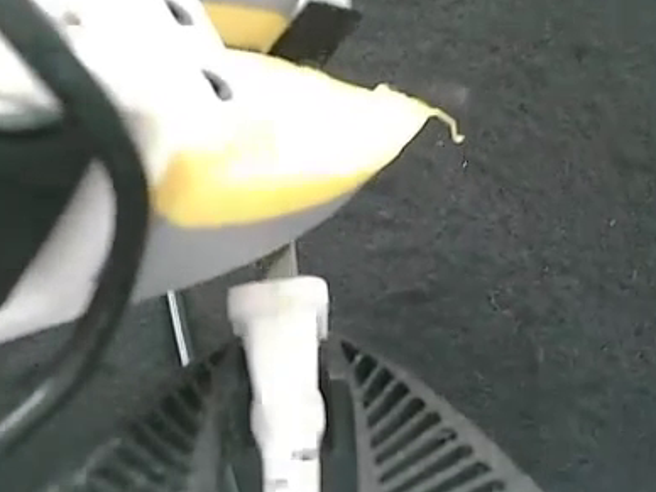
Say the depth of the point at column 261, row 406.
Options: 6.5 cm | 11.8 cm
Answer: 11.8 cm
Say the depth of the point at column 61, row 431.
Options: 19.5 cm | 175.6 cm | 40.6 cm | 84.4 cm
Answer: 19.5 cm
Say the depth of the point at column 641, row 284.
Options: 23.8 cm | 38.0 cm | 14.9 cm | 60.5 cm
Answer: 23.8 cm
Say the depth of the point at column 208, row 102.
Options: 8.1 cm | 3.8 cm
Answer: 8.1 cm
Say the depth of the point at column 442, row 349.
Options: 22.0 cm | 12.3 cm
Answer: 22.0 cm
Say the depth of the point at column 159, row 350.
Options: 35.9 cm | 62.3 cm | 20.7 cm | 108.0 cm
Answer: 20.7 cm
distance camera the point at column 455, row 136
Options: 42.0 cm | 14.6 cm | 24.8 cm
Answer: 24.8 cm
